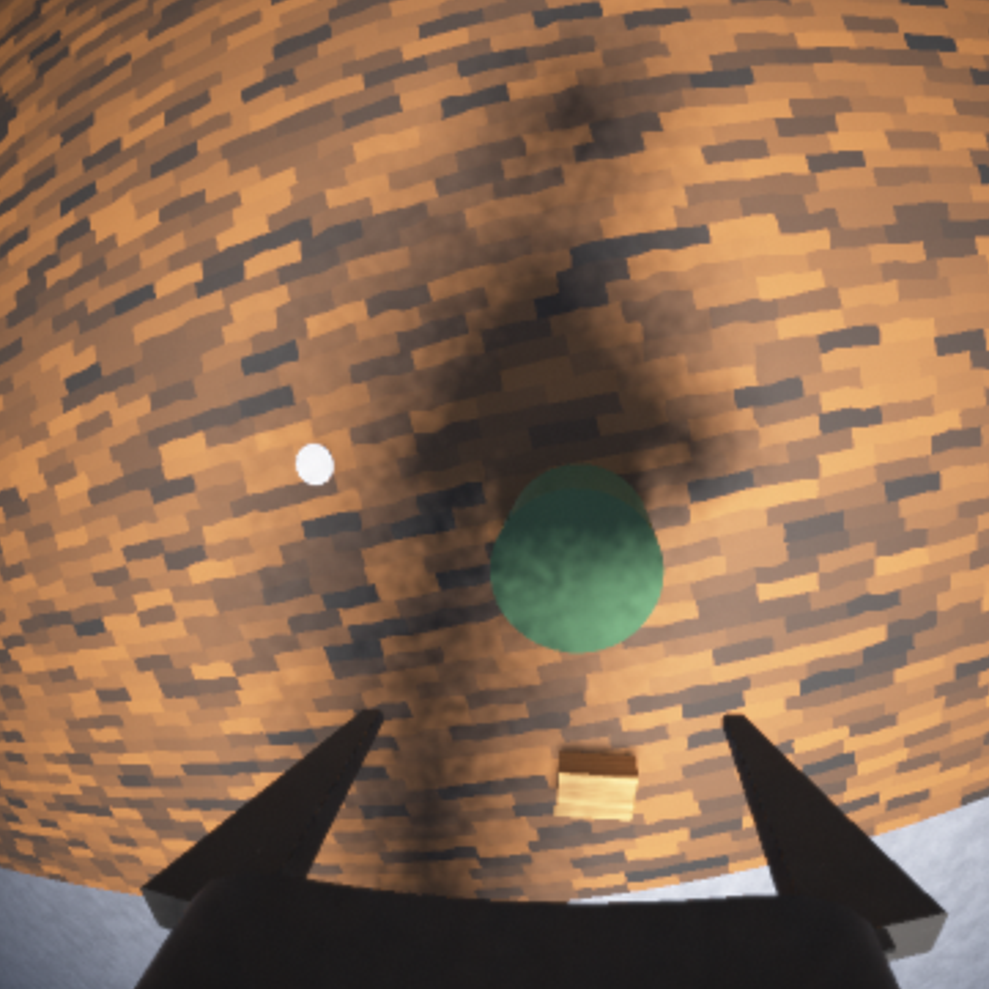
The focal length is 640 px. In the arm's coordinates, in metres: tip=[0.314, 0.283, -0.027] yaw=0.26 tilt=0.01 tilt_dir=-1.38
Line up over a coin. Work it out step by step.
Coin: pixel (316, 464)
Where the gripper would land: (560, 622)
Offset right in the image ~ -0.111 m
Offset up in the image ~ 0.051 m
Image right, in the arm's axes = (cos(yaw), sin(yaw)) = (cos(0.26), sin(0.26)) = (0.966, 0.257)
Image up, in the arm's axes = (-sin(yaw), cos(yaw)) = (-0.257, 0.966)
Move = offset right * image right + offset up * image up = -0.111 * (0.966, 0.257) + 0.051 * (-0.257, 0.966) = (-0.120, 0.021) m
Target = tip + move = (0.314, 0.283) + (-0.120, 0.021) = (0.194, 0.304) m
Distance to move = sqrt((-0.120)**2 + 0.021**2) = 0.122 m
Lined up to begin with (within 0.02 m)? 0.122 >= 0.02, so no
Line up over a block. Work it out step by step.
Block: pixel (595, 784)
Where the gripper would land: (560, 622)
Offset right in the image ~ 0.014 m
Offset up in the image ~ -0.100 m
Image right, in the arm's axes = (cos(yaw), sin(yaw)) = (cos(0.26), sin(0.26)) = (0.966, 0.257)
Image up, in the arm's axes = (-sin(yaw), cos(yaw)) = (-0.257, 0.966)
Move = offset right * image right + offset up * image up = 0.014 * (0.966, 0.257) + (-0.100) * (-0.257, 0.966) = (0.039, -0.093) m
Target = tip + move = (0.314, 0.283) + (0.039, -0.093) = (0.353, 0.190) m
Distance to move = sqrt(0.039**2 + (-0.093)**2) = 0.101 m
Lined up to begin with (within 0.02 m)? 0.101 >= 0.02, so no
